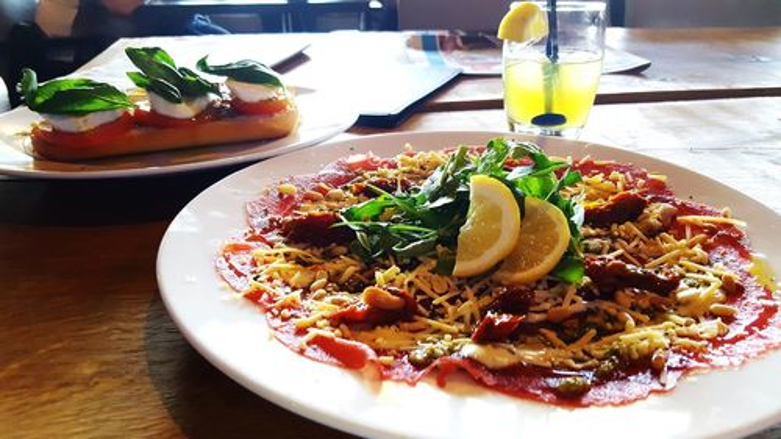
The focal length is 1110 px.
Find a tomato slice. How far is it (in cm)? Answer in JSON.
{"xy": [88, 135], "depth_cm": 71.9}
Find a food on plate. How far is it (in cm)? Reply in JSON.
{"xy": [158, 110], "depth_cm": 75.5}
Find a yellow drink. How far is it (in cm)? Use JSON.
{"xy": [550, 91], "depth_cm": 84.6}
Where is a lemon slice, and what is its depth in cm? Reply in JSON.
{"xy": [486, 227], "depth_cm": 58.8}
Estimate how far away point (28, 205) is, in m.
0.72
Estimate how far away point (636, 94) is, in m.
1.00
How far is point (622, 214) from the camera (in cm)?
65.6
